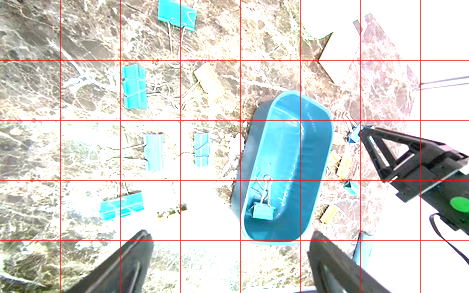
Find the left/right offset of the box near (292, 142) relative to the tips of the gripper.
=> right: 0.138m
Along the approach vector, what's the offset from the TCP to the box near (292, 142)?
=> 0.263m
